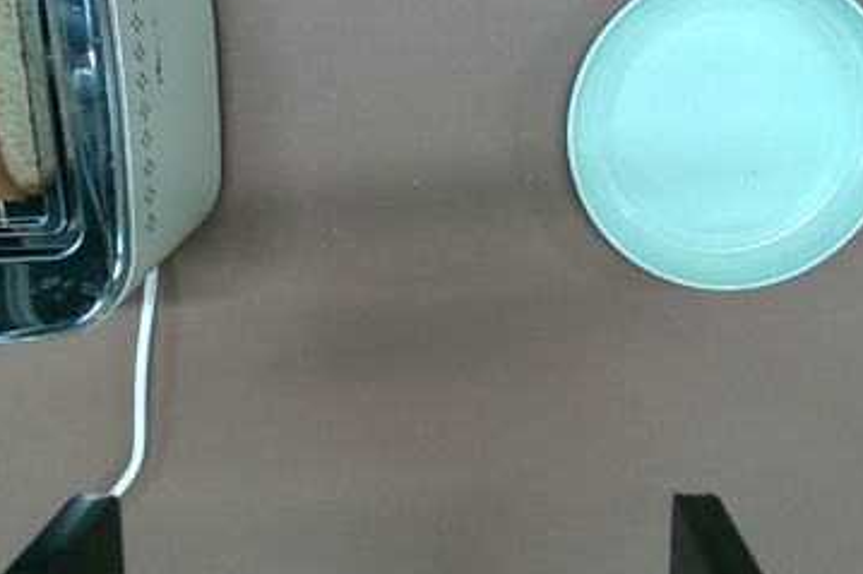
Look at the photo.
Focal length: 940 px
**Question:** Which way — right or left — should the gripper move to line up with the pale green plate seen at x=736, y=123?
[A] left [B] right
**Answer:** [B]

**Question:** If someone slid the pale green plate seen at x=736, y=123 over to the beige toaster seen at x=150, y=32, would it travel up or down in the frame?
[A] down [B] up
**Answer:** [B]

**Question:** which direction does the beige toaster seen at x=150, y=32 need to be dragged to reach the pale green plate seen at x=736, y=123, right or left?
[A] right [B] left
**Answer:** [A]

